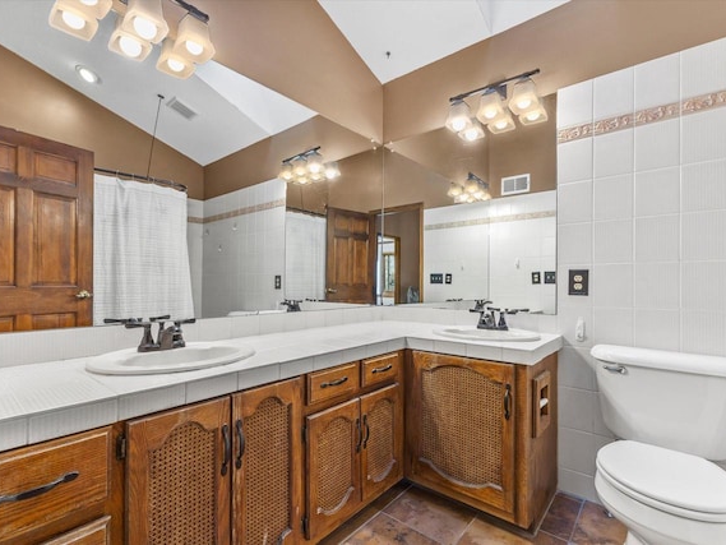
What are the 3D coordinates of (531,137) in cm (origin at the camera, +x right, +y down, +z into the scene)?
(96, -78, 221)

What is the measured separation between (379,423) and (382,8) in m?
2.50

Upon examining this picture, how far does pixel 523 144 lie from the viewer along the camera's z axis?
2.24m

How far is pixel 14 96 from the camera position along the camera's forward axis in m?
1.24

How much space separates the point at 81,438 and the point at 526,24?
2809 mm

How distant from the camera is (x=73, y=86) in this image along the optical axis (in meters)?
1.39

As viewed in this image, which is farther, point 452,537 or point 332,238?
point 332,238

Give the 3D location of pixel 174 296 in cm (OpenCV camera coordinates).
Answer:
(-84, 11, 166)

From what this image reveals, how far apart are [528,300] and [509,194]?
25.1 inches

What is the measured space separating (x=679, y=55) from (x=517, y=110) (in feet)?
2.30

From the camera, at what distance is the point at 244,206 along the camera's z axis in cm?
193

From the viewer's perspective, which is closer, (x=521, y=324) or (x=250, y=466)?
(x=250, y=466)

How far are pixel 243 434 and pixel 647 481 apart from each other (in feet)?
4.52

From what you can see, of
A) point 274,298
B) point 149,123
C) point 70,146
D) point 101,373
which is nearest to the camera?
point 101,373

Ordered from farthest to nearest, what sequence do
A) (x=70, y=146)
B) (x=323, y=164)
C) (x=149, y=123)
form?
(x=323, y=164), (x=149, y=123), (x=70, y=146)

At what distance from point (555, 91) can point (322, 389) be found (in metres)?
2.00

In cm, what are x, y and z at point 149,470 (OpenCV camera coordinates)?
(-59, 54, 102)

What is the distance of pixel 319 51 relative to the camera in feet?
8.26

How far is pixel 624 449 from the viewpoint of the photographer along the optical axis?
1543 millimetres

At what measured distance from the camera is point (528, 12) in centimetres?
221

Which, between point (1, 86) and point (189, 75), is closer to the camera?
point (1, 86)

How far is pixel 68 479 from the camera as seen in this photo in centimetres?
86

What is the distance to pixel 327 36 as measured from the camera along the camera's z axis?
8.38 ft
